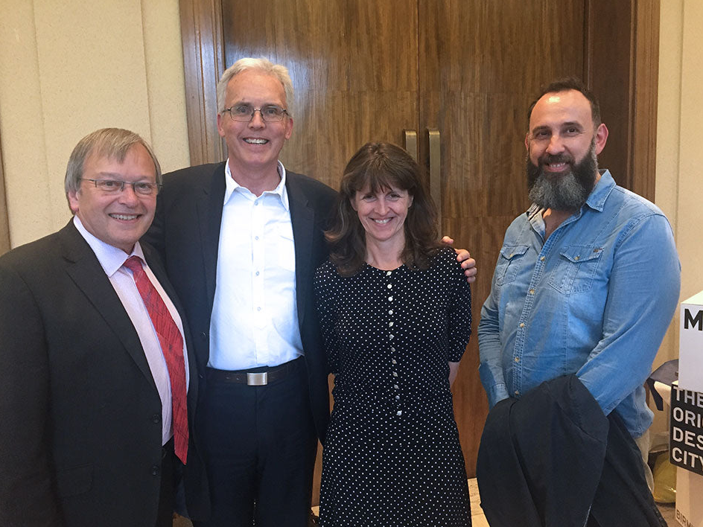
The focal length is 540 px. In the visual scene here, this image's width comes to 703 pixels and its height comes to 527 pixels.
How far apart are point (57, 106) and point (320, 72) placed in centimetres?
111

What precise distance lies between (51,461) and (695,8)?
318cm

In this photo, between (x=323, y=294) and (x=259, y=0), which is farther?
(x=259, y=0)

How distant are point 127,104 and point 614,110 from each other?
2.25 meters

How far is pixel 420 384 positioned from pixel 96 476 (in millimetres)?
838

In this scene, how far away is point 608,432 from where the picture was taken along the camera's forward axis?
1372mm

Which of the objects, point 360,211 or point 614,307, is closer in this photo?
point 614,307

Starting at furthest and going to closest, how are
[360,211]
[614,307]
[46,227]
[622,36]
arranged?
[622,36] → [46,227] → [360,211] → [614,307]

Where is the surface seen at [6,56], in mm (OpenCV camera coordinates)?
(-1298, -777, 2046)

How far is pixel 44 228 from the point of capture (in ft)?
7.05

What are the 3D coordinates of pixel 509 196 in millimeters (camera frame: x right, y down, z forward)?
(828, -353, 2847)

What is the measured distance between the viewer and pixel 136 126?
220cm

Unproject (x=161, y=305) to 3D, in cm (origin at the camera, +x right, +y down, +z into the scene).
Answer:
(-50, 11, 144)

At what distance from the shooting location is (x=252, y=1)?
2392 mm

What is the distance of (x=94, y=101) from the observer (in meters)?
2.14

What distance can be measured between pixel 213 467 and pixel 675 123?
2.64 m

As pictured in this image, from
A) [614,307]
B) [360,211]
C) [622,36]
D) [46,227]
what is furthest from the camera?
[622,36]

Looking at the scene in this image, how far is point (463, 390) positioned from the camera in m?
2.89

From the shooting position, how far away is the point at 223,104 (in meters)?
1.74

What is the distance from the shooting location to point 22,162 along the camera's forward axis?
6.91 ft

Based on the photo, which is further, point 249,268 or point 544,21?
point 544,21

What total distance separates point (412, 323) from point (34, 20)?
5.99 feet

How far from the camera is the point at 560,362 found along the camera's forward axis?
4.73 ft
